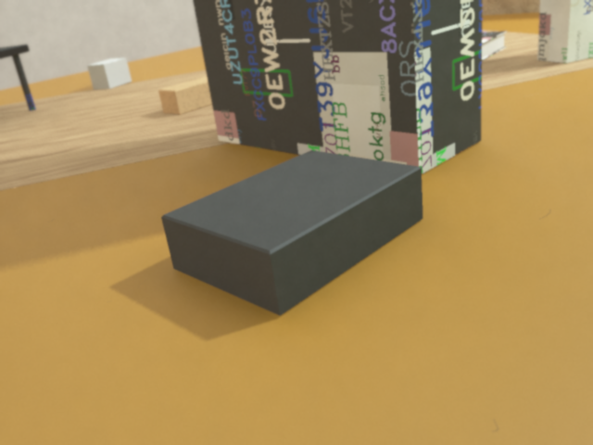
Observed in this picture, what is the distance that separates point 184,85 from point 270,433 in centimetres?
41.2

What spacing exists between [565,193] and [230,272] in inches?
5.89

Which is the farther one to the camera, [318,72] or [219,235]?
[318,72]

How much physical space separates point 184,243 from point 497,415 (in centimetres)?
12.1

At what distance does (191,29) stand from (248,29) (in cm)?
447.7

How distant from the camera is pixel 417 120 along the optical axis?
0.268 meters

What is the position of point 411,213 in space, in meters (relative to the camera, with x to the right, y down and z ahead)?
(0.046, -0.004, 0.225)

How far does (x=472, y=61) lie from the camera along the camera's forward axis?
0.958 feet

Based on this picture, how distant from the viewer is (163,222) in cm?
21.0

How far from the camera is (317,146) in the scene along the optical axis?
12.69 inches

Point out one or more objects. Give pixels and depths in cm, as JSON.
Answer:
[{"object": "box", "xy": [294, 226], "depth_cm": 18.5}]

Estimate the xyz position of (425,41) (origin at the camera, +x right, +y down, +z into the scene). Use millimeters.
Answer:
(60, -84, 259)

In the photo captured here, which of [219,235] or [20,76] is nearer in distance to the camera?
[219,235]

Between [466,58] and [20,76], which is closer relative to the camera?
[466,58]

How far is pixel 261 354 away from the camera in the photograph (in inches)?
6.44

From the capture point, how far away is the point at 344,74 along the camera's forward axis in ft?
0.947

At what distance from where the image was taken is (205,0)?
13.57 inches

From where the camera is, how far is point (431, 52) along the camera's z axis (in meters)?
0.264
